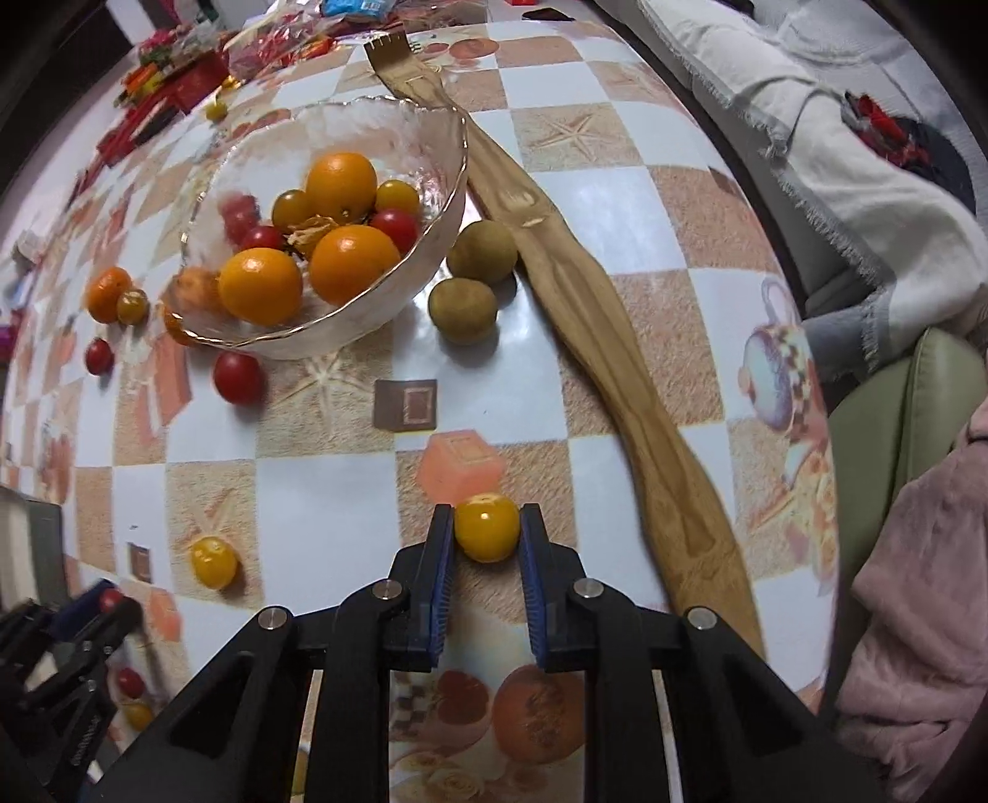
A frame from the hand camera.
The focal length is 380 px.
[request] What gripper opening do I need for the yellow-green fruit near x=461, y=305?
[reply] Something like 2 cm.
